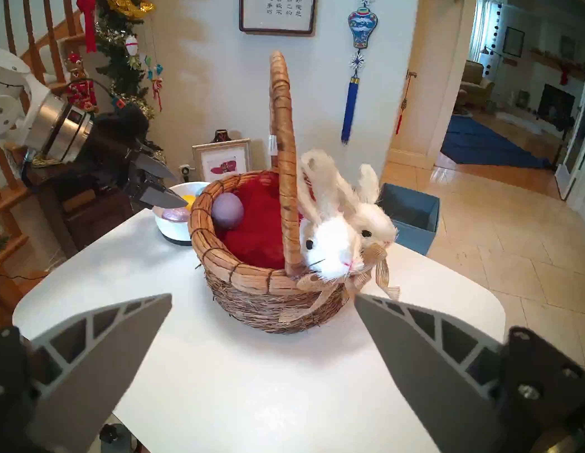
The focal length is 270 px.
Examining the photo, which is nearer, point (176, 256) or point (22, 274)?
point (176, 256)

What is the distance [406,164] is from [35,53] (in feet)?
9.627

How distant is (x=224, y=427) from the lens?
0.242m

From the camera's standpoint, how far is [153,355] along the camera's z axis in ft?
0.956

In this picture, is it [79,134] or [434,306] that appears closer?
[79,134]

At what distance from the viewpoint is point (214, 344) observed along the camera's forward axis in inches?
12.31

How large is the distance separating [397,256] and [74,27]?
4.930ft

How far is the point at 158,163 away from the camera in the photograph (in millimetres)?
438

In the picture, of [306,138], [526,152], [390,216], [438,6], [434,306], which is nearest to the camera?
[434,306]

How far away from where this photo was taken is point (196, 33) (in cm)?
118.6

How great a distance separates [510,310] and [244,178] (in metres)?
1.631

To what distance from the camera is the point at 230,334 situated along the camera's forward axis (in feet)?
1.070

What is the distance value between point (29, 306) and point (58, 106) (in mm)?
286

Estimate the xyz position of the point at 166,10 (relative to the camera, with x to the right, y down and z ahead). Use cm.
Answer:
(-58.1, -103.5, 109.3)

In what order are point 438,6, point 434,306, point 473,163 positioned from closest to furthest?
1. point 434,306
2. point 438,6
3. point 473,163

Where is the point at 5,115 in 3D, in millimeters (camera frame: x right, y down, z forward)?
(-319, -126, 218)

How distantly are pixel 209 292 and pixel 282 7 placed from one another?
1.354 meters

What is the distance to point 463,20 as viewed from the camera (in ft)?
6.136

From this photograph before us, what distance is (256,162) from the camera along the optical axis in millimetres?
1628

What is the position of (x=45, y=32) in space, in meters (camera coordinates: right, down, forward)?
(-1.030, -0.832, 0.816)

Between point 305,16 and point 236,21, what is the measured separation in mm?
329

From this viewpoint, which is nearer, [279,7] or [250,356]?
[250,356]

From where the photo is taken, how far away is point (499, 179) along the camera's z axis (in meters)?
2.662
